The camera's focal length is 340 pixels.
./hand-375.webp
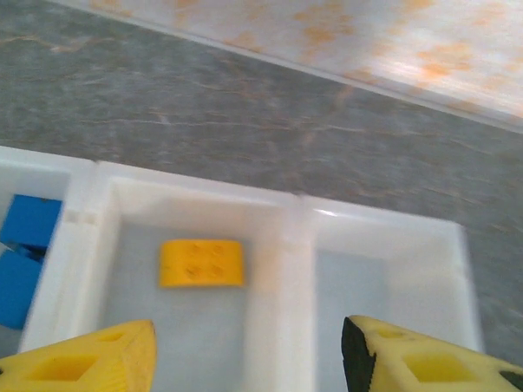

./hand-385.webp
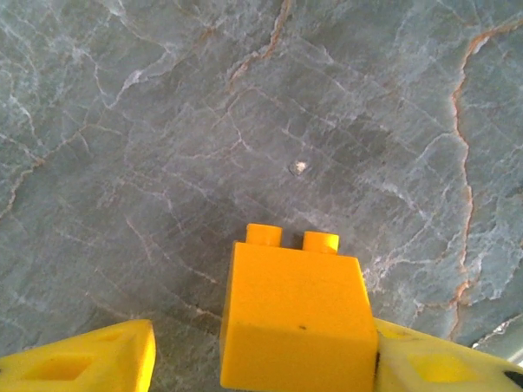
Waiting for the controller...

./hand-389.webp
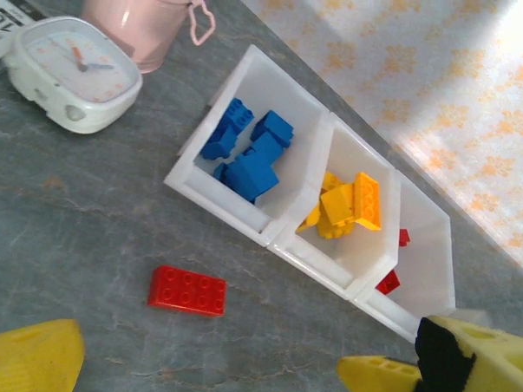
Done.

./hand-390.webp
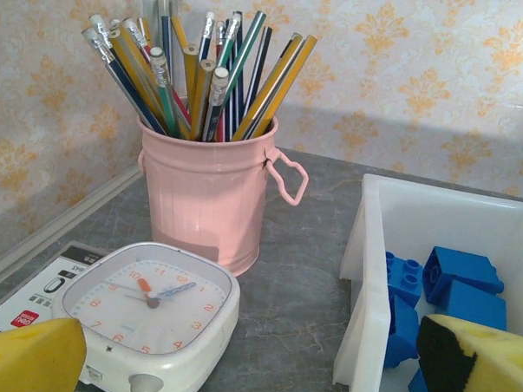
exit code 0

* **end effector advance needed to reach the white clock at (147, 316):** 7 cm
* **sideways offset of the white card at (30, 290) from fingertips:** 15 cm left
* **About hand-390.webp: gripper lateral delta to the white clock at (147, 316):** 5 cm left
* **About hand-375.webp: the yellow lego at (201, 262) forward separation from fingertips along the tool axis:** 13 cm
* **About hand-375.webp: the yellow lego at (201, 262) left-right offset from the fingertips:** 3 cm left
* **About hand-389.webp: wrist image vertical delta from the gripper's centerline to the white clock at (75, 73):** 5 cm up
